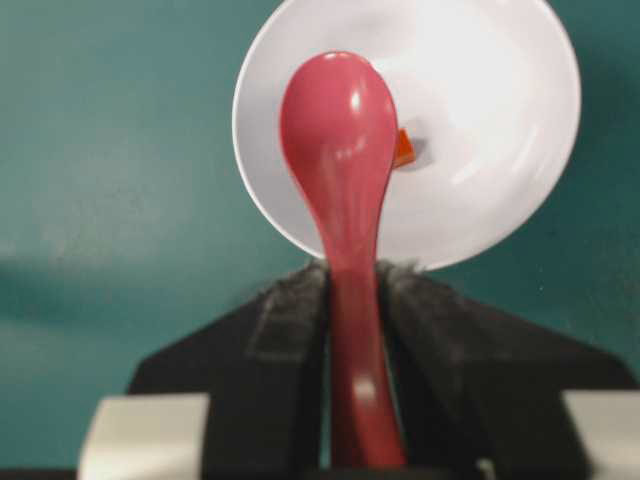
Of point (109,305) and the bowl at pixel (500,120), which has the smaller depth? Looks like the bowl at pixel (500,120).
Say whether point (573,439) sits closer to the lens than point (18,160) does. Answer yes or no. Yes.
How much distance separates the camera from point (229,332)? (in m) Maybe 0.101 meters.
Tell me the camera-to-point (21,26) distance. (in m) 0.428 meters from the camera.
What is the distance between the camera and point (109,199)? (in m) Maybe 0.383 meters.
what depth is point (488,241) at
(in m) Roughly 0.253 meters.
